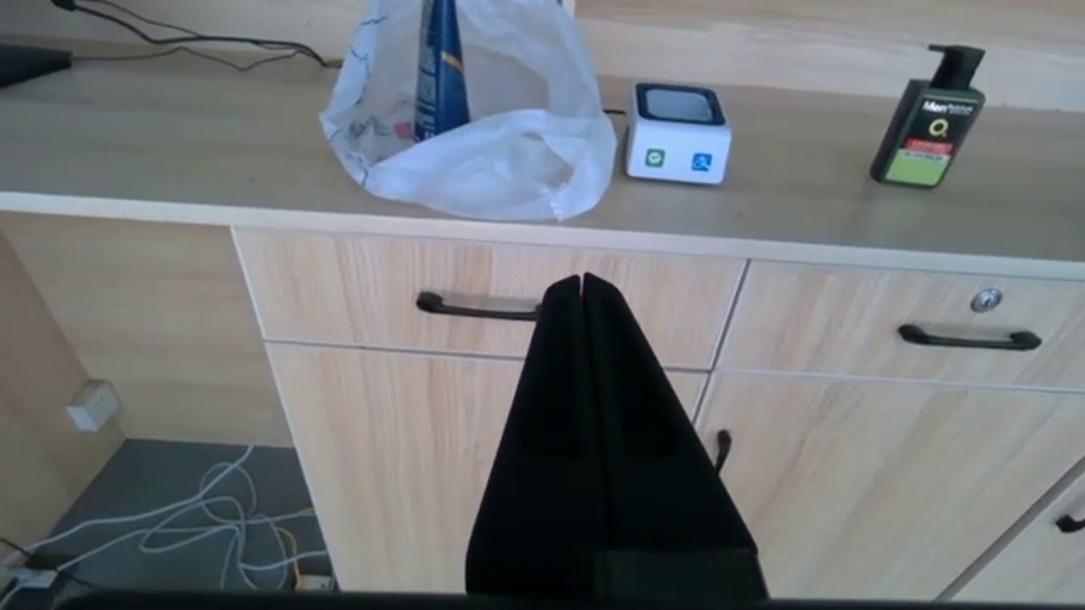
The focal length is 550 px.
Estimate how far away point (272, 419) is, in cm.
141.0
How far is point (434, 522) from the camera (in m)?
0.753
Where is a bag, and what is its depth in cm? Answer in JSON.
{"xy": [517, 166], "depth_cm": 44.7}
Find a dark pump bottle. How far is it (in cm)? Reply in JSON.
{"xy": [940, 107], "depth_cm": 55.9}
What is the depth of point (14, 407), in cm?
114.2
